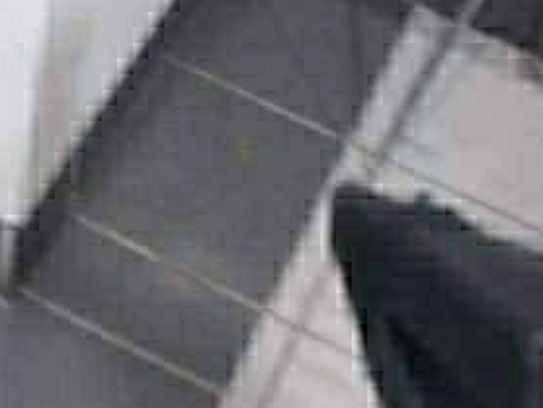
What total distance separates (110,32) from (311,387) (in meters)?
0.448

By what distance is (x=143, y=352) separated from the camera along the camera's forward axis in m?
1.395

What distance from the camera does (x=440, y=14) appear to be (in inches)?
68.44

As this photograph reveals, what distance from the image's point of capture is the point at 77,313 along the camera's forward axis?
140.0cm

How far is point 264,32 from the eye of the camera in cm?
165.5

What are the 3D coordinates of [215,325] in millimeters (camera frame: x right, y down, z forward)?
(-62, 133, 1431)

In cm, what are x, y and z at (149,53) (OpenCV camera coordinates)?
(-14.4, -17.8, 151.9)

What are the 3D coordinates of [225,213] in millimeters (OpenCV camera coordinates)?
(-54, 11, 1506)

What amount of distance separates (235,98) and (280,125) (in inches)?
2.55

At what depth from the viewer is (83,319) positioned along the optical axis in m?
1.398

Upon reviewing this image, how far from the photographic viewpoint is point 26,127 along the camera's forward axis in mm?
1140

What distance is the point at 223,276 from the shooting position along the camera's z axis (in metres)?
1.464

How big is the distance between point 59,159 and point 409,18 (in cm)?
60.6

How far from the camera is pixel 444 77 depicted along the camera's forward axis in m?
1.682

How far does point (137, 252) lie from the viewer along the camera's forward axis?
145.3 centimetres

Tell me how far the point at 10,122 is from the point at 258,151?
1.586 ft

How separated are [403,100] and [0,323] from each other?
0.580 m

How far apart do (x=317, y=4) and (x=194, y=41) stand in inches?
7.18
